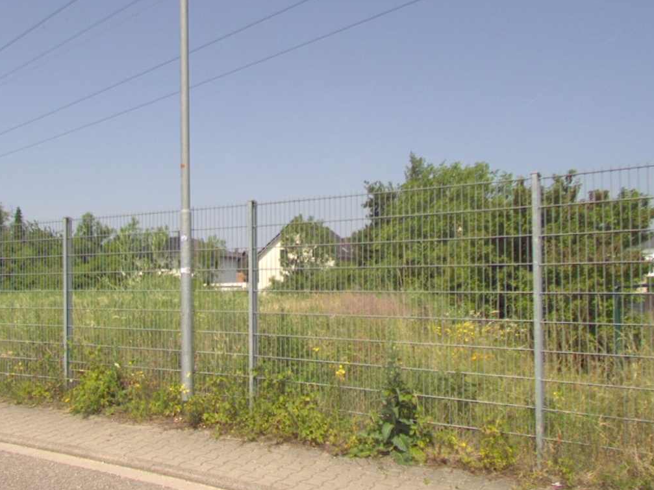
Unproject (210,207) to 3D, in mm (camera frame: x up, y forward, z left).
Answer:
(366, 6289, 1146)

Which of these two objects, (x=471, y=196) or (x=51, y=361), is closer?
(x=51, y=361)

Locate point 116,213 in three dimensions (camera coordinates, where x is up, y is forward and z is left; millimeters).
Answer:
(336, 6775, 2276)

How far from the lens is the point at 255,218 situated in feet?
19.9

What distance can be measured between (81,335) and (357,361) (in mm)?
3719

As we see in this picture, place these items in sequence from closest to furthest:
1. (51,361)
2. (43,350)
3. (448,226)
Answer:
1. (51,361)
2. (43,350)
3. (448,226)

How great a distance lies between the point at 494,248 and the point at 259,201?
8.20 m

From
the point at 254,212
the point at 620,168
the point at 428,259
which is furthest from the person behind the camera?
the point at 428,259

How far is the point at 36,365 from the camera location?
329 inches

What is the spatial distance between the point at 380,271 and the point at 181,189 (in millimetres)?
23272

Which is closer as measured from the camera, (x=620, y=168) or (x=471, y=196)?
(x=620, y=168)

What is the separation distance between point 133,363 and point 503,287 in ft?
26.5

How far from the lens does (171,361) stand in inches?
299

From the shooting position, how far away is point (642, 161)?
4.58 metres

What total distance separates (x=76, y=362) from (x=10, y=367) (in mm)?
1095

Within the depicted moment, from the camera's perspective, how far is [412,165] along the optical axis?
48799 millimetres

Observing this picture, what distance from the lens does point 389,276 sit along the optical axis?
3004cm

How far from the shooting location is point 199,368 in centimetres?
842

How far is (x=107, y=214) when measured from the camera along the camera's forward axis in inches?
272

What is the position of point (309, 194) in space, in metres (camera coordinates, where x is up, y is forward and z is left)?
(0.43, 5.69, 0.16)

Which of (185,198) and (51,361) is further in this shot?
(51,361)

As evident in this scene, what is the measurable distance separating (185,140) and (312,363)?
8.11 feet

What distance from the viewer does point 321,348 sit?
19.4 ft
